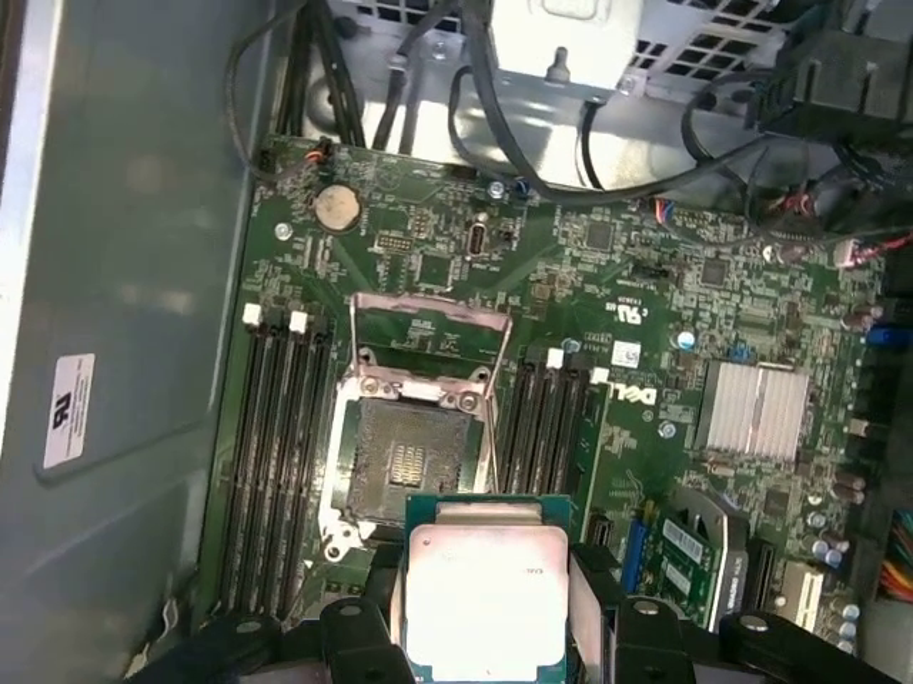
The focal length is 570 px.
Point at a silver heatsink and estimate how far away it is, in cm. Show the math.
Pixel: (752, 409)
Edge pixels: (702, 401), (802, 419)
Size in the image = √((802 − 702)² + (419 − 401)²) = 102 px
Physical size ≈ 4.7 cm
Distance from the camera = focal length × physical size ÷ size in the image = 570 × 4.7 ÷ 102 = 26.3 cm
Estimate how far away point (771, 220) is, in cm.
26.5
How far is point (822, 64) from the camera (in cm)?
19.3
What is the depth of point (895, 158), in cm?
22.1
